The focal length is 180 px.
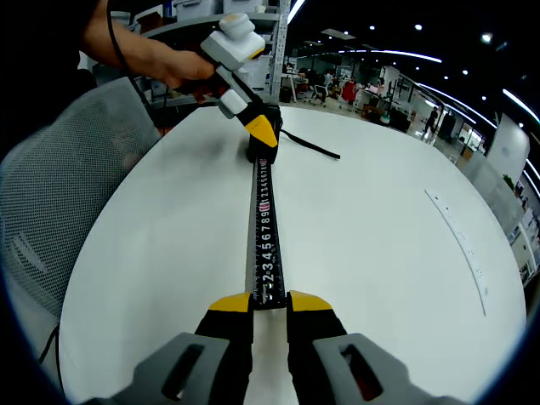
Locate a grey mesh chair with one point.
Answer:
(65, 184)

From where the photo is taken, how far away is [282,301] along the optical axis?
11.4 centimetres

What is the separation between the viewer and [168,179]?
239mm

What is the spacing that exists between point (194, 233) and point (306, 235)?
0.119 metres

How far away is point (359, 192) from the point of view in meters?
0.251

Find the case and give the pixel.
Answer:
(271, 153)

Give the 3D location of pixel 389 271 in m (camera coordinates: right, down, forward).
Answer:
(0.131, 0.075, 0.154)

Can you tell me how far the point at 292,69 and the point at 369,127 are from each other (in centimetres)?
466.4

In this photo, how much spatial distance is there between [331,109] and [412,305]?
4431 mm

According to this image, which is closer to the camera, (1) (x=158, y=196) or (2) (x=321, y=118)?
(1) (x=158, y=196)

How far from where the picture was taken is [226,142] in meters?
0.335

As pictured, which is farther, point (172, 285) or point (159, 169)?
point (159, 169)

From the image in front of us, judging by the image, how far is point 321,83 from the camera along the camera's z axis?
11.979ft

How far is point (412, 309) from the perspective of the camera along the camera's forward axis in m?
0.118

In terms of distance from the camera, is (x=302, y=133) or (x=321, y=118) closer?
(x=302, y=133)

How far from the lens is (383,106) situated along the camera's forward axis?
354.6 centimetres

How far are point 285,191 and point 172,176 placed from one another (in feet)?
0.564

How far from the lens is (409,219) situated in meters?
0.216

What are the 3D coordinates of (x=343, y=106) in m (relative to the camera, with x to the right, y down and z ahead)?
(1.962, -2.612, 4.091)

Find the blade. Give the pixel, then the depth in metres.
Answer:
[265, 236], 0.163 metres
